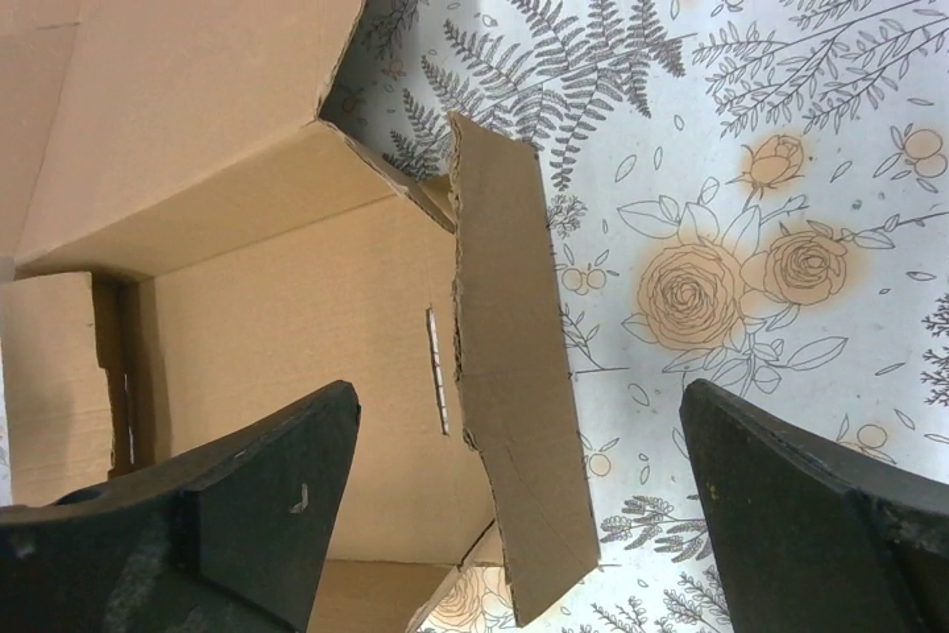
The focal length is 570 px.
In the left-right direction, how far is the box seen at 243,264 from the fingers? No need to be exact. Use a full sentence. The lateral offset of the box seen at 243,264 from the gripper fingertips is 16 centimeters left.
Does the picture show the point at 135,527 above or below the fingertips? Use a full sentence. The point at 135,527 appears below the fingertips in the picture.
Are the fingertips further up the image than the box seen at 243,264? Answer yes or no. No.
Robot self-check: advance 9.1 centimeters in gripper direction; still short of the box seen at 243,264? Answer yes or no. Yes
